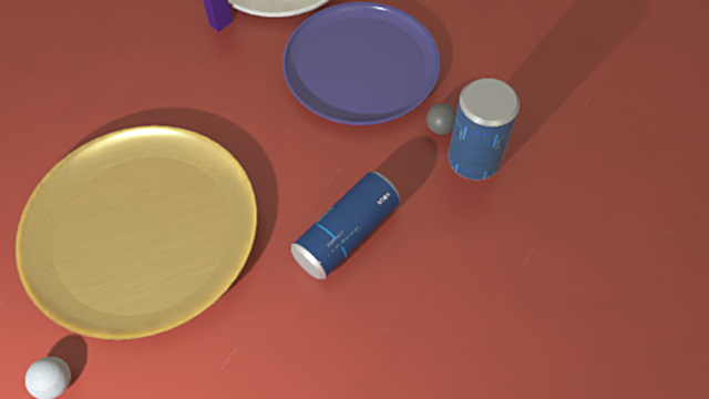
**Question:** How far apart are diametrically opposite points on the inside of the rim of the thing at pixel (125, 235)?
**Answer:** 27.2 cm

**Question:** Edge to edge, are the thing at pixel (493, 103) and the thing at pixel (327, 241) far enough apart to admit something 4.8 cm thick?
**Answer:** yes

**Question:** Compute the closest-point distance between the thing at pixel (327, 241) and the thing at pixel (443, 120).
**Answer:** 10.6 cm

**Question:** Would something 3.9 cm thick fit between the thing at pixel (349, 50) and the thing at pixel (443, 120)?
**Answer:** no

